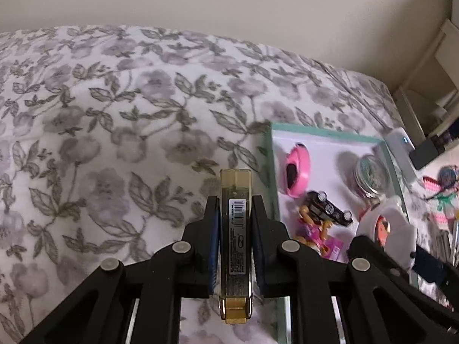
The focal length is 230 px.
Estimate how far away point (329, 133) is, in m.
0.346
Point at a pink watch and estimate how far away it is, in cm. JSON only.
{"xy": [298, 159], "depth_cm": 27.3}
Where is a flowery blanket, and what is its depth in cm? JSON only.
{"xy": [78, 147], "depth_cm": 27.6}
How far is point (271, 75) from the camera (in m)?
0.435
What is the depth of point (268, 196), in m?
0.295
